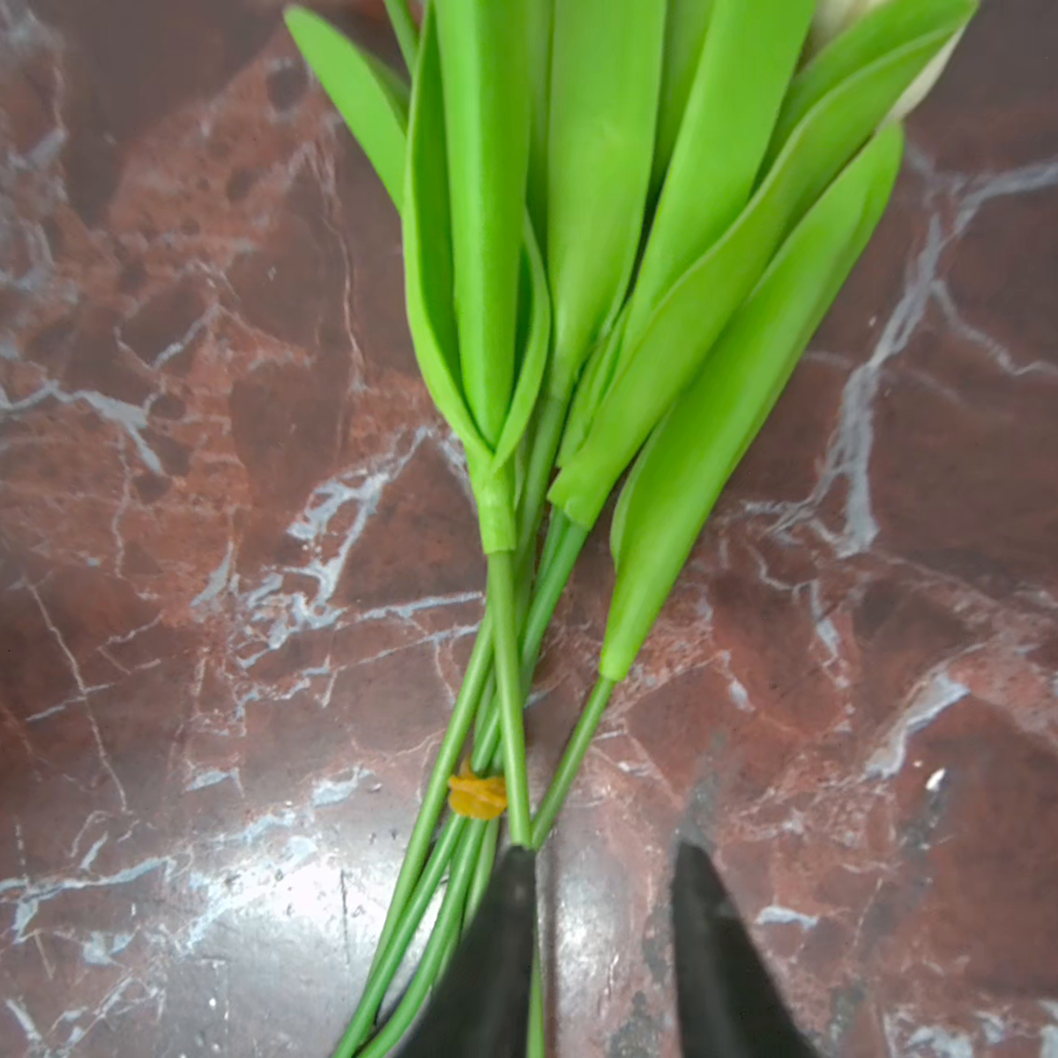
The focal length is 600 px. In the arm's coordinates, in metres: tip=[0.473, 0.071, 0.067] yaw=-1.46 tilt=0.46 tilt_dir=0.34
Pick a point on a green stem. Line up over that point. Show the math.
Green stem: pixel (604, 685)
Going straight down, the gripper lands at: (615, 740)
Offset right in the image ≈ -0.002 m
Offset up in the image ≈ 0.015 m
Image right, in the arm's axes = (cos(yaw), sin(yaw)) = (cos(-1.46), sin(-1.46)) = (0.111, -0.994)
Image up, in the arm's axes = (-sin(yaw), cos(yaw)) = (0.994, 0.111)
Move = offset right × image right + offset up × image up = -0.002 × (0.111, -0.994) + 0.015 × (0.994, 0.111) = (0.015, 0.004) m
New position = tip + move = (0.473, 0.071) + (0.015, 0.004) = (0.488, 0.075) m
Distance to move = √(0.015² + 0.004²) = 0.016 m
Lined up before the move (within 0.02 m)? 0.016 < 0.02, so yes
